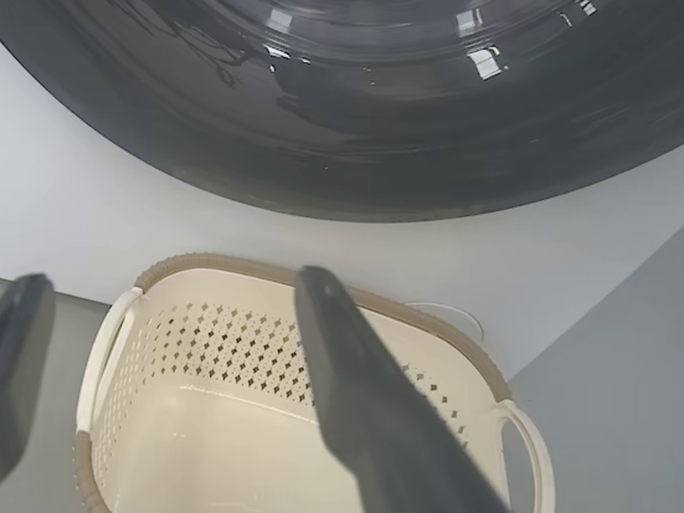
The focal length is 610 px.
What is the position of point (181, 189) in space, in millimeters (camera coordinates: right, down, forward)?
(-110, -45, 413)

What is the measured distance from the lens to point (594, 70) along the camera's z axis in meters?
0.332

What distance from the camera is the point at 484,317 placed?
0.532m

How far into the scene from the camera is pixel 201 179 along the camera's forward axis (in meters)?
0.357

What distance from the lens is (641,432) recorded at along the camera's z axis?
67.4 centimetres

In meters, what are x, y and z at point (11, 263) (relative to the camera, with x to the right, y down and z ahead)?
(-0.271, 0.011, 0.466)

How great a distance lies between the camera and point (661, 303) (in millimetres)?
831

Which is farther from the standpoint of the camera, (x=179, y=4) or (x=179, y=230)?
(x=179, y=230)

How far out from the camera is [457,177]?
35.9 centimetres

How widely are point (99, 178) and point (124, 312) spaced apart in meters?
0.098

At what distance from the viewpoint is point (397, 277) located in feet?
1.616

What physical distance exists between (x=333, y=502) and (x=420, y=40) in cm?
36.0

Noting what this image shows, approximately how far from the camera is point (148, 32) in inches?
11.85

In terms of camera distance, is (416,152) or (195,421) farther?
(195,421)

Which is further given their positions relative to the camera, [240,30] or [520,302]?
[520,302]

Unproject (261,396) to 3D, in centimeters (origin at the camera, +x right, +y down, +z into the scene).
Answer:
(-6.9, 12.1, 54.0)

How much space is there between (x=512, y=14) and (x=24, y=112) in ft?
0.979

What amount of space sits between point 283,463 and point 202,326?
13.1 centimetres

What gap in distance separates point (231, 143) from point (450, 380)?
0.262m

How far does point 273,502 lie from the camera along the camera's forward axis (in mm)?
495

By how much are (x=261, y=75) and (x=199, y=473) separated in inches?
12.54
